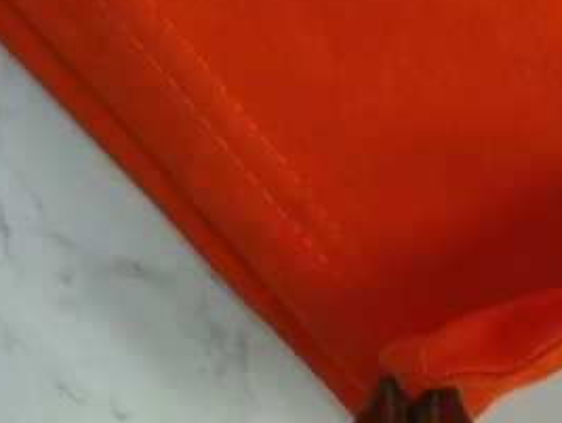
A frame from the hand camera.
- the spot at pixel (150, 415) depth from viewpoint (cm): 16.9
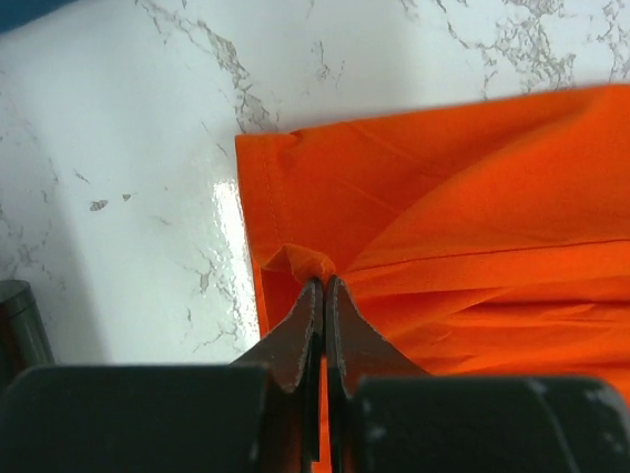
- the spot at pixel (339, 108) depth from viewpoint (cm): 23.0
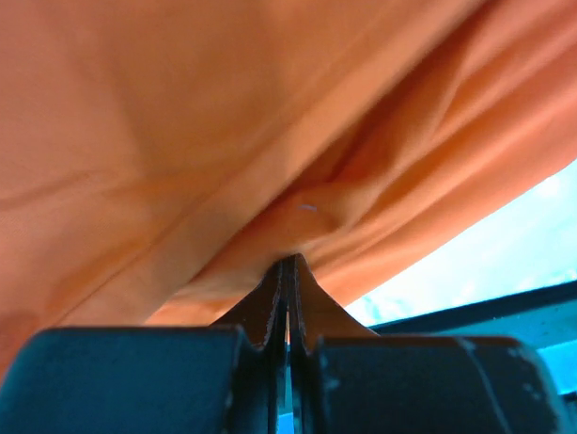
- the spot at pixel (120, 267) depth from viewpoint (cm): 13.3
